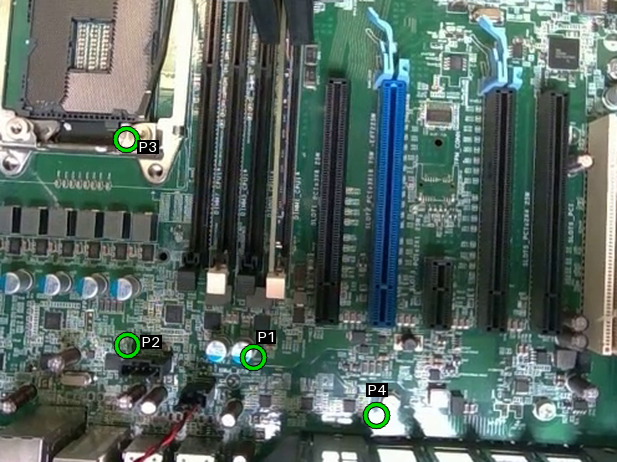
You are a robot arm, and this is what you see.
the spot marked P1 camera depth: 18.8cm
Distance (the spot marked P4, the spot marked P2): 9.8cm
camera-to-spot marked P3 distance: 18.6cm
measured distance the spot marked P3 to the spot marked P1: 9.6cm
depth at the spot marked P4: 18.7cm
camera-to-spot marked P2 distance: 18.9cm
